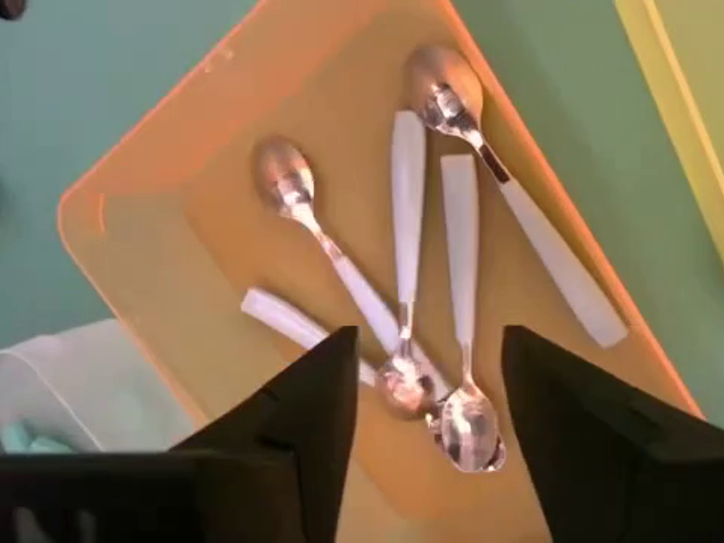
<question>Self-check: in my camera frame, up or down to aim at the handle at (409,128)? Tell me briefly.</question>
<answer>Move up in the image.</answer>
<question>how far forward must the claw go to be level with the handle at (409,128)
Tell me briefly.</question>
<answer>12.8 cm ahead.</answer>
